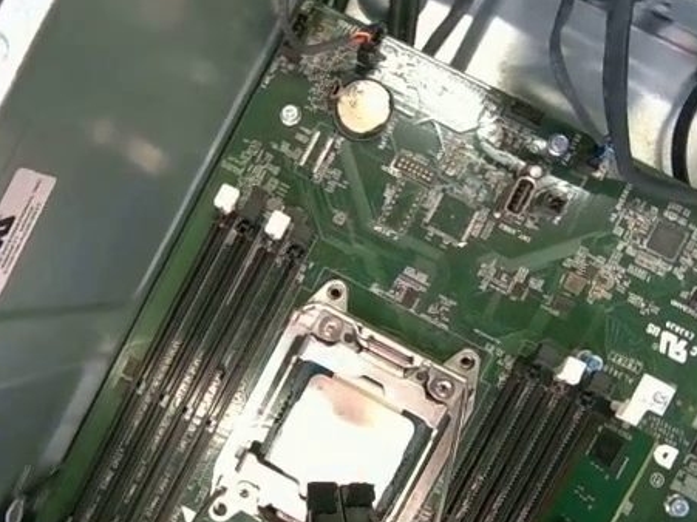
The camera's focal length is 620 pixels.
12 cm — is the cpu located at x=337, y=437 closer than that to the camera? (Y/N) N
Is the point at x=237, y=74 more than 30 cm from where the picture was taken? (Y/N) N
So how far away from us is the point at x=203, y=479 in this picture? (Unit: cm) approximately 22.9 cm
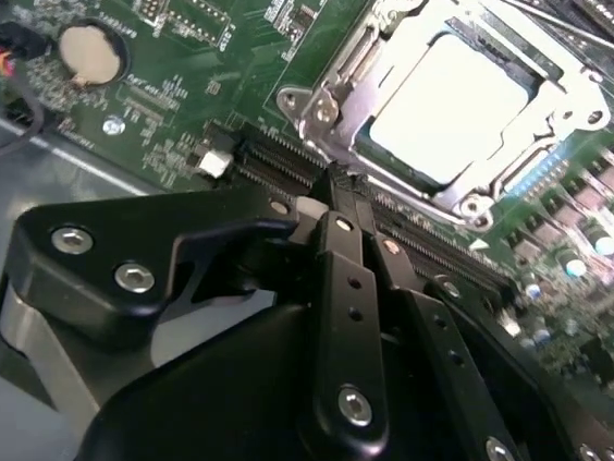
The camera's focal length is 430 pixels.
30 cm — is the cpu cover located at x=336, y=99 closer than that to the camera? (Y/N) Y
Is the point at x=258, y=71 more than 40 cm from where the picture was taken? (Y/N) N
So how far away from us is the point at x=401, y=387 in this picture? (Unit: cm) approximately 8.0 cm
